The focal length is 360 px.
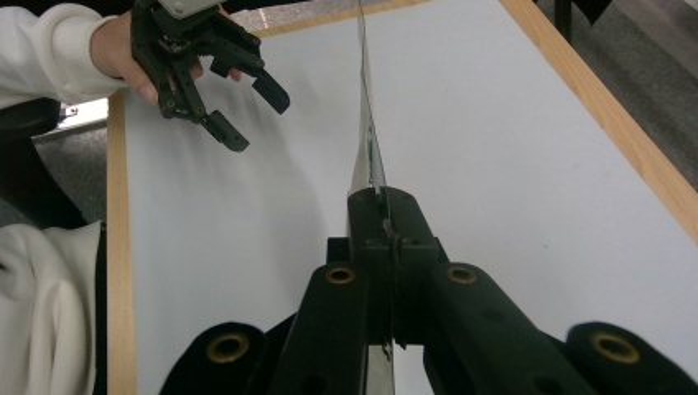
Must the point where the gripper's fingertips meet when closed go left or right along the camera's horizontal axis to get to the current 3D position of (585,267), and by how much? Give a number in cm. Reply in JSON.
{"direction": "right", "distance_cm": 20.5}

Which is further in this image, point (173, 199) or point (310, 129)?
point (310, 129)

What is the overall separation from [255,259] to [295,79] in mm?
216

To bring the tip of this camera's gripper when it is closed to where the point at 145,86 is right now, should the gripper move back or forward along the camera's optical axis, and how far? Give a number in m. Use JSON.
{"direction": "forward", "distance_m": 0.172}

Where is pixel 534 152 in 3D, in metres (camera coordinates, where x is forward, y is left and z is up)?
(0.374, -0.195, 0.047)

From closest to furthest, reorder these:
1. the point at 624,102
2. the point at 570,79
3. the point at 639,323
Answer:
the point at 639,323, the point at 570,79, the point at 624,102

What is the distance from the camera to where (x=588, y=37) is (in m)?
1.380

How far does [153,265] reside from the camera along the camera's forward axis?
1.072 feet

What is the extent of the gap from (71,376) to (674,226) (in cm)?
59.3

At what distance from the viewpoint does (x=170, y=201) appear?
35.4cm

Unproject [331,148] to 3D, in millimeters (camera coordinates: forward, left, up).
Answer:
(378, 18, 51)

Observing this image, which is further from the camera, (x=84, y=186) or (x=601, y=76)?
(x=601, y=76)

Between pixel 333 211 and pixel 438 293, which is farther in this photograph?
pixel 333 211

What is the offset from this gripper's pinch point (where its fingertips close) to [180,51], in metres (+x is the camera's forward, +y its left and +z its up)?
(0.179, 0.147, 0.126)

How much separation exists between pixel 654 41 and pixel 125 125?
70.33 inches

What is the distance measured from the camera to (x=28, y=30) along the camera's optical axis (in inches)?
12.57

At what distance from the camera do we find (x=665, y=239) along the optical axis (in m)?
0.331

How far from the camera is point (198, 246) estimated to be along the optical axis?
33.4cm

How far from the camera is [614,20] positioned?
141.5cm

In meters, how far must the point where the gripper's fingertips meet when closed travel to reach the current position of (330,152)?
0.271

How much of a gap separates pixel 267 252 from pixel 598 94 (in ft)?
1.394

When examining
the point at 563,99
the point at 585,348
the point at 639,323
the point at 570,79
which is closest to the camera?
the point at 585,348

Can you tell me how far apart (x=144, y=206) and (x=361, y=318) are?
1.171ft

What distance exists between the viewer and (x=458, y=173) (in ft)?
1.193

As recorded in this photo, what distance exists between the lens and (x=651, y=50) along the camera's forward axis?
52.78 inches

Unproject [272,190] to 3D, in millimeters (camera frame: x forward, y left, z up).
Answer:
(358, 76, 7)

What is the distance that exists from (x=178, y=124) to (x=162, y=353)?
9.25 inches
